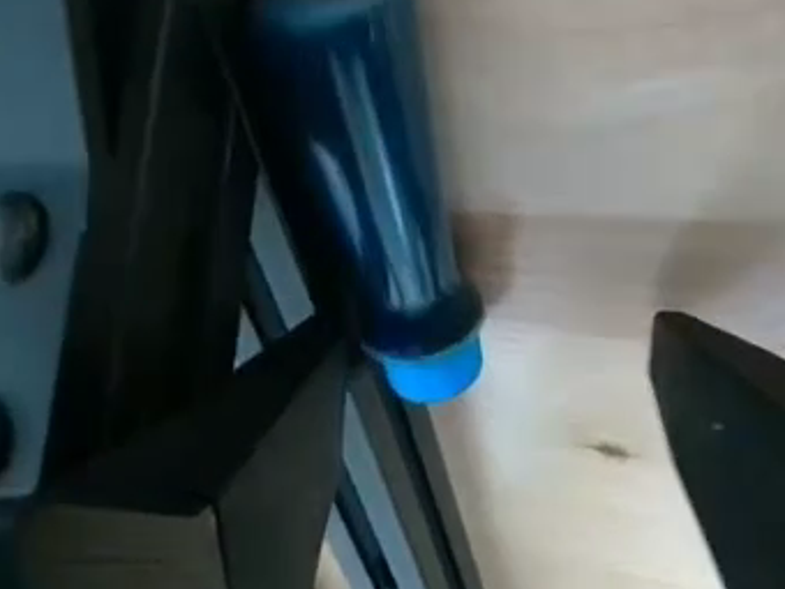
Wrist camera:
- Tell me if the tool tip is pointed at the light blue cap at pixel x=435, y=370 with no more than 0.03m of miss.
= Yes.
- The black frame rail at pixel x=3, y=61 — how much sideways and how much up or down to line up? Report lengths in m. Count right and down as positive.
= [-0.051, -0.044]
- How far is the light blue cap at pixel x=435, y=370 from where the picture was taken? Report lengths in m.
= 0.119
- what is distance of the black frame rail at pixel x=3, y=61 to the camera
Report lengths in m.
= 0.073
